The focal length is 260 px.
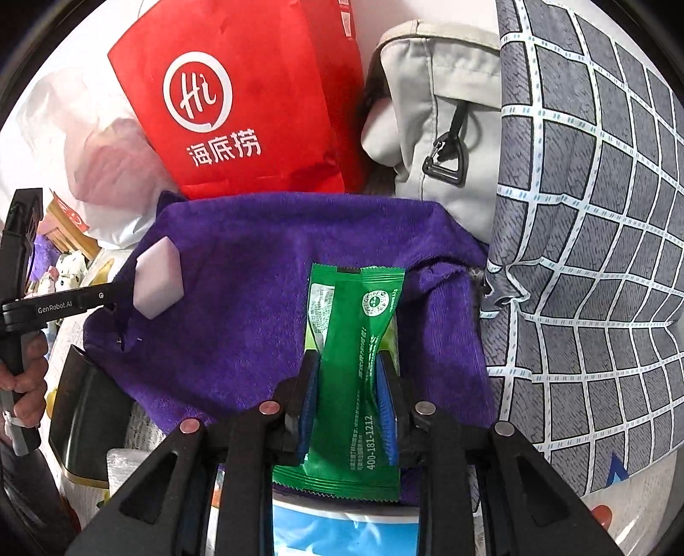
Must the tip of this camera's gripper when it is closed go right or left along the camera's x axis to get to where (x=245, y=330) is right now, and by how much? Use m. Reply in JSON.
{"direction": "left", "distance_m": 0.080}

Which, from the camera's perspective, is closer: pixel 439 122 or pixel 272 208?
pixel 439 122

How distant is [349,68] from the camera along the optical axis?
0.169 metres

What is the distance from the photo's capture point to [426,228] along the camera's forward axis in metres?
0.183

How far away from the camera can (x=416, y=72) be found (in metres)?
0.130

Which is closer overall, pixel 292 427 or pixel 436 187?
pixel 292 427

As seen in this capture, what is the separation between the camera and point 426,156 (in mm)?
175

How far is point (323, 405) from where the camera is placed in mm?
100

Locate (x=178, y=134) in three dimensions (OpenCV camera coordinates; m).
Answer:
(-0.172, -0.160, 0.192)

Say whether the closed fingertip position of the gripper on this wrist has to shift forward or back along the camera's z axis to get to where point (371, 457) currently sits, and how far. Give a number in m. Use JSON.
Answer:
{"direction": "back", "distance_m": 0.040}

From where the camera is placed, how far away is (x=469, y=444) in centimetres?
6.2

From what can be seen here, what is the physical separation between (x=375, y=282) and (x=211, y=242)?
204 mm

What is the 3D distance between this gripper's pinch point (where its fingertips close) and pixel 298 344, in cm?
6.1

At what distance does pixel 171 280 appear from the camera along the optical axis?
0.668 feet

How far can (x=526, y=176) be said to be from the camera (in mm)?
96

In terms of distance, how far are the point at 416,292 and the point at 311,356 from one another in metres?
0.082

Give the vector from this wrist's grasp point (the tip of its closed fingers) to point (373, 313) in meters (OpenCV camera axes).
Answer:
(0.012, -0.025, 0.001)

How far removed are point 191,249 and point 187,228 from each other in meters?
0.033

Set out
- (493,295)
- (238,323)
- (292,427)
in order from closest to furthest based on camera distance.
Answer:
(292,427), (493,295), (238,323)

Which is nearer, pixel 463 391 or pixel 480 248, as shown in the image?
pixel 463 391

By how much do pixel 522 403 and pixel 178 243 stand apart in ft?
1.151

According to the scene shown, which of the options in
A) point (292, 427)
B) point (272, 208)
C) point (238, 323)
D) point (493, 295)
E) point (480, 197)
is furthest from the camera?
point (272, 208)

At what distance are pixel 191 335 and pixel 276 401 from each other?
0.539ft

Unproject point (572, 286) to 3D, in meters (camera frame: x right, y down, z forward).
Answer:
(0.147, -0.003, 0.126)

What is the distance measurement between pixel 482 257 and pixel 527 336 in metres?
0.065

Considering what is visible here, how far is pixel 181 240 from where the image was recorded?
26.3 centimetres

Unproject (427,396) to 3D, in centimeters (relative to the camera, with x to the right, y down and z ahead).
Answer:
(4.1, 5.4, 12.2)
